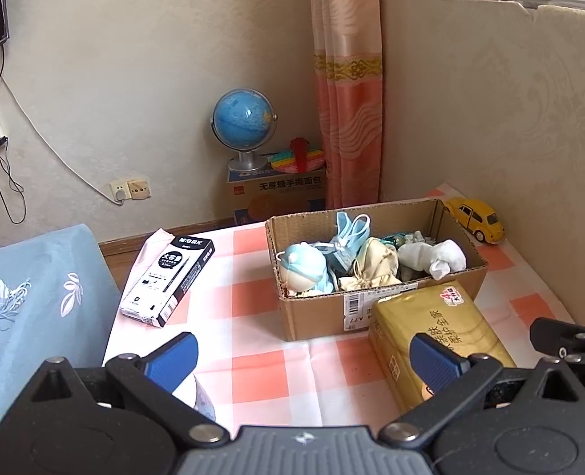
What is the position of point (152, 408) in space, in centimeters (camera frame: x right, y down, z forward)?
(-3.3, 3.9, 6.5)

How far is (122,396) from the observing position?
0.08 meters

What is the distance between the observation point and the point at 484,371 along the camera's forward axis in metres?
0.08

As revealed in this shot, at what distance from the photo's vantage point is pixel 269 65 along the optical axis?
1.09 meters

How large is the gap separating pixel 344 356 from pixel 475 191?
1.278 feet

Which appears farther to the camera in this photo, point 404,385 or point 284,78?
point 284,78

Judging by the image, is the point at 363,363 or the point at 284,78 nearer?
the point at 363,363

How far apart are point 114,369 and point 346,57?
831mm

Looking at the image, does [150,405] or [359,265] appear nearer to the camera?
[150,405]

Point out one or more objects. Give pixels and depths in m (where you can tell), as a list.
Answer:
- cardboard box [473, 255]: 0.332 m
- carton [276, 196]: 1.121 m
- black-and-white pen box [170, 279]: 0.407 m
- gold tissue pack [436, 337]
- cream pouch [375, 261]: 0.344 m
- globe [244, 122]: 1.003 m

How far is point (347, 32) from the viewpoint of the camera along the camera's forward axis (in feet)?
2.27

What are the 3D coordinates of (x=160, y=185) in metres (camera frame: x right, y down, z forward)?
(-0.541, -0.216, 1.275)

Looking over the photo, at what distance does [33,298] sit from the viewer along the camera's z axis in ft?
1.79

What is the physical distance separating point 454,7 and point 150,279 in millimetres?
658

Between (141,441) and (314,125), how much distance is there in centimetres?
128.5

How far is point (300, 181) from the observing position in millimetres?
1098

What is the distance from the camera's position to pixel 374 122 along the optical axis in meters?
0.86

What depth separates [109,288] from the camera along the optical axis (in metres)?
0.83
